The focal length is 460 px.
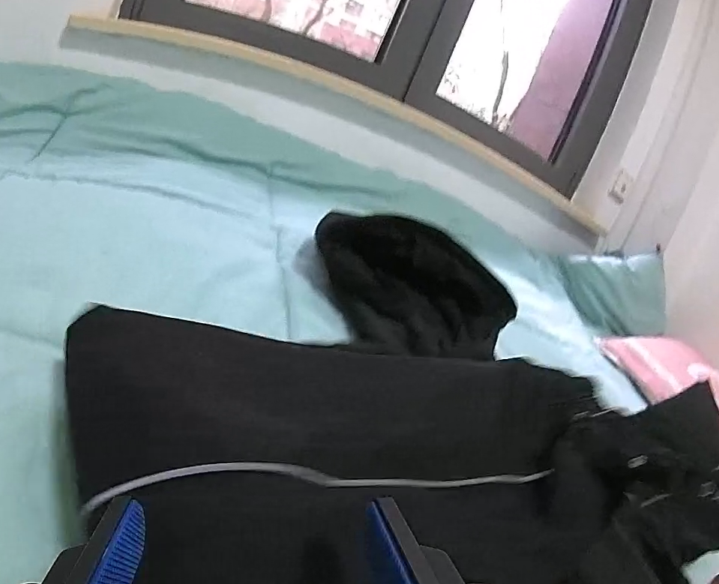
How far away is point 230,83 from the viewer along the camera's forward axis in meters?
0.787

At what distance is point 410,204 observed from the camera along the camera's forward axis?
0.926 meters

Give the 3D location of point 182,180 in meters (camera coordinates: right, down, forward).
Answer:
(-0.215, -0.148, 0.545)

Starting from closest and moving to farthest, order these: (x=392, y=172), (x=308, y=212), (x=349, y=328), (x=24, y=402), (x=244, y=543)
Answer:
(x=244, y=543) < (x=24, y=402) < (x=349, y=328) < (x=308, y=212) < (x=392, y=172)

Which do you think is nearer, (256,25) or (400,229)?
(400,229)

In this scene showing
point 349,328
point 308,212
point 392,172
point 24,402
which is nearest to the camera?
point 24,402

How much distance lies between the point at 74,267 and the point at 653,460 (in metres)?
0.407

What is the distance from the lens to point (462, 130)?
110.2cm

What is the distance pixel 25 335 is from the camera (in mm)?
241

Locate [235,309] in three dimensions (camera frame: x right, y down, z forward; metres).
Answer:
(-0.104, 0.014, 0.382)

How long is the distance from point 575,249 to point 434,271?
0.880 meters

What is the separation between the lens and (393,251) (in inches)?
22.45

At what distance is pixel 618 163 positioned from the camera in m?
1.224

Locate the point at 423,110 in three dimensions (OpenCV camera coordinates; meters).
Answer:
(0.164, -0.434, 1.046)

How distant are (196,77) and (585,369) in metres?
0.889

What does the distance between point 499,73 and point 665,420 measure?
36.93 inches

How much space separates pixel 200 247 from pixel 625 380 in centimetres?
90.0

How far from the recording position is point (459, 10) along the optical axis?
0.984m

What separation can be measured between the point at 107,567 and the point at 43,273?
0.984ft

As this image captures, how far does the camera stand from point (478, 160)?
104.1 centimetres

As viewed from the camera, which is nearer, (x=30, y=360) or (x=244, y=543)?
(x=244, y=543)

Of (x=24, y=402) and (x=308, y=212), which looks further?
(x=308, y=212)

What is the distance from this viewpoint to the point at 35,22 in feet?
1.929
